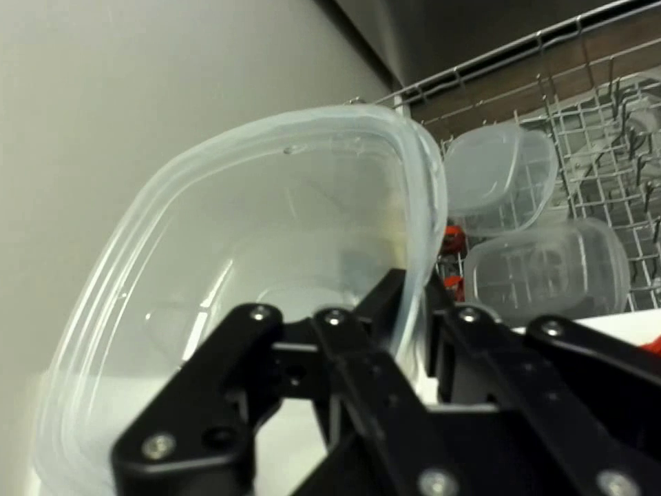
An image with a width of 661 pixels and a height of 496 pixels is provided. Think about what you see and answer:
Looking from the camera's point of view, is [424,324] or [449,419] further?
[424,324]

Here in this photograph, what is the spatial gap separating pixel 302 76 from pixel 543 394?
1.102 meters

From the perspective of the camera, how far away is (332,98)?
120.5 centimetres

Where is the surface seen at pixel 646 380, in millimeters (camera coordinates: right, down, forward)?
(64, 27, 104)

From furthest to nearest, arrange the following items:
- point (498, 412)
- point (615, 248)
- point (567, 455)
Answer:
point (615, 248)
point (498, 412)
point (567, 455)

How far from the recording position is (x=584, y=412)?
88 millimetres

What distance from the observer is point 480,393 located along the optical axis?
0.353ft

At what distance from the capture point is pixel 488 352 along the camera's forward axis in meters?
0.108

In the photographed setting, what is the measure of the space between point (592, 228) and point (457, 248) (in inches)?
7.28

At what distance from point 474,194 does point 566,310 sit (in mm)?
199

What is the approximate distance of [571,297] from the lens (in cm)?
65.1

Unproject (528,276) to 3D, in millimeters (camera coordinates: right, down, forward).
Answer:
(268, 39, 695)

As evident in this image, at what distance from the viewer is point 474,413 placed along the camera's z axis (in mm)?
95

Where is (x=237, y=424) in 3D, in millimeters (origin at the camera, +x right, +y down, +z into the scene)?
(-17, 32, 90)

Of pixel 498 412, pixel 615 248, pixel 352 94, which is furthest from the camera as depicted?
pixel 352 94

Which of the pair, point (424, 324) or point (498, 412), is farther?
point (424, 324)

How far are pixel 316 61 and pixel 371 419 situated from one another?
1.177 metres

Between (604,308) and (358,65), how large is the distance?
37.69 inches

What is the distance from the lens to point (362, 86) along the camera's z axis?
1.354 m

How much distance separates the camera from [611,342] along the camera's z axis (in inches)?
4.66

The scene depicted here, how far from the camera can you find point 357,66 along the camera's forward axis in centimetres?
135.1

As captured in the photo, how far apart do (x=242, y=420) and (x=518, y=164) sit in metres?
0.696

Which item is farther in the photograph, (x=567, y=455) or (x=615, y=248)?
(x=615, y=248)
